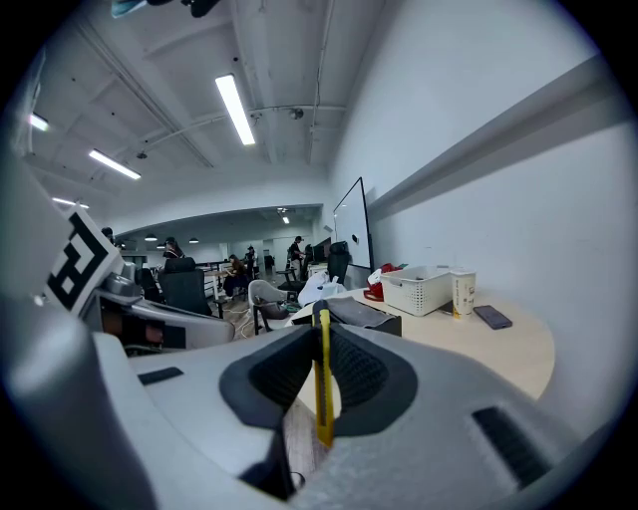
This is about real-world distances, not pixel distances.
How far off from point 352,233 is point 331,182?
1.78 m

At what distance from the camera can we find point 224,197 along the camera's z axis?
2.99 meters

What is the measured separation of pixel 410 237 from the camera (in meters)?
1.13

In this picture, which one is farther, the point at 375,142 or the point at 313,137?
the point at 313,137

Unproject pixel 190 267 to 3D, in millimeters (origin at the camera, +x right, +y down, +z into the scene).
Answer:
(-1475, 183, 1385)

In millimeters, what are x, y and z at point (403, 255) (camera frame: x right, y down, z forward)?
(735, 37, 1241)

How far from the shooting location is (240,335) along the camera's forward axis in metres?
1.74

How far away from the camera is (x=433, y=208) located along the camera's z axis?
0.85m

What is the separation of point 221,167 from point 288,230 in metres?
2.58

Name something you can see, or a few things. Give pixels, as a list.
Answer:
- yellow utility knife (323, 380)

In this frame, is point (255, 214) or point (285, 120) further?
point (255, 214)

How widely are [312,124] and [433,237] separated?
7.560 feet

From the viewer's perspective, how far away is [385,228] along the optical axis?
1.49 metres

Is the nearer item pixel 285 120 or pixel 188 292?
pixel 188 292

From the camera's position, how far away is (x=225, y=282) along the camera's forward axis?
11.538ft

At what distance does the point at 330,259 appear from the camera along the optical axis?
2.12 m

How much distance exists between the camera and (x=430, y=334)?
1.168 ft

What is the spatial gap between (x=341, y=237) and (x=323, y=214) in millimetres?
1266
